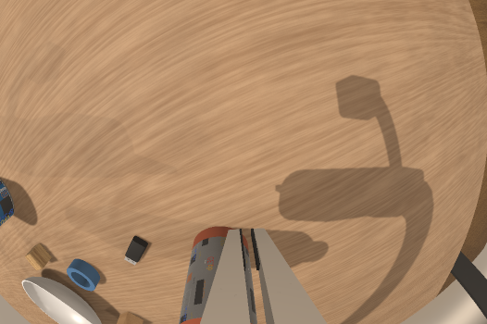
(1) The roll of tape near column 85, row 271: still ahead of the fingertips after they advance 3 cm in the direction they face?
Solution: yes
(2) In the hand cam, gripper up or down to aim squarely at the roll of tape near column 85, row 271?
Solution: down
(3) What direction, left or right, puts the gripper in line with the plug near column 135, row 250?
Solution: left
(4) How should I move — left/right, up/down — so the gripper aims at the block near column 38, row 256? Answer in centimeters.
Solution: 29.1 to the left; 11.8 down
